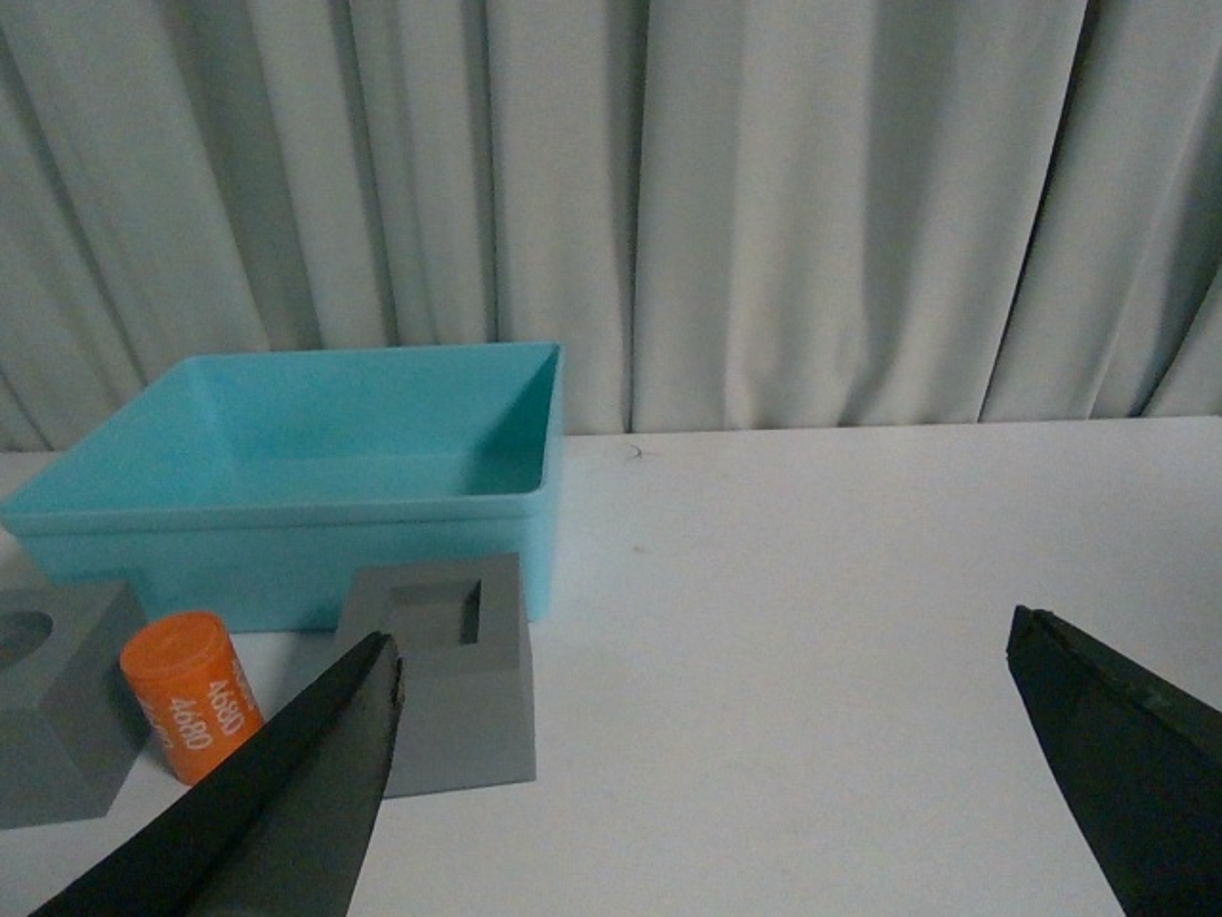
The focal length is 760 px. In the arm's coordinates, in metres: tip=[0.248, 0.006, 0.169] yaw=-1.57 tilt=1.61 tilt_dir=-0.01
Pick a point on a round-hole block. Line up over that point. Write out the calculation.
Round-hole block: at (48, 696)
Where the gripper would land: below the image
Error right in the image ≈ -0.270 m
Error up in the image ≈ 0.177 m
Image right, in the arm's axes = (cos(yaw), sin(yaw)) = (cos(-1.57), sin(-1.57)) = (0.001, -1.000)
Image up, in the arm's axes = (-sin(yaw), cos(yaw)) = (1.000, 0.001)
Move = error right * image right + error up * image up = -0.270 * (0.001, -1.000) + 0.177 * (1.000, 0.001) = (0.177, 0.270) m
Goal = tip + move = (0.248, 0.006) + (0.177, 0.270) = (0.425, 0.276) m
Length of the move = sqrt(0.177^2 + 0.270^2) = 0.323 m
Already lined up (within 0.02 m)? 0.323 >= 0.02, so no
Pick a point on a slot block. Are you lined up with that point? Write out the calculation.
Slot block: at (449, 669)
Where the gripper would land: below the image
Error right in the image ≈ -0.088 m
Error up in the image ≈ 0.188 m
Image right, in the arm's axes = (cos(yaw), sin(yaw)) = (cos(-1.57), sin(-1.57)) = (0.001, -1.000)
Image up, in the arm's axes = (-sin(yaw), cos(yaw)) = (1.000, 0.001)
Move = error right * image right + error up * image up = -0.088 * (0.001, -1.000) + 0.188 * (1.000, 0.001) = (0.188, 0.088) m
Goal = tip + move = (0.248, 0.006) + (0.188, 0.088) = (0.436, 0.094) m
Length of the move = sqrt(0.188^2 + 0.088^2) = 0.208 m
Lined up (within 0.02 m)? 0.208 >= 0.02, so no
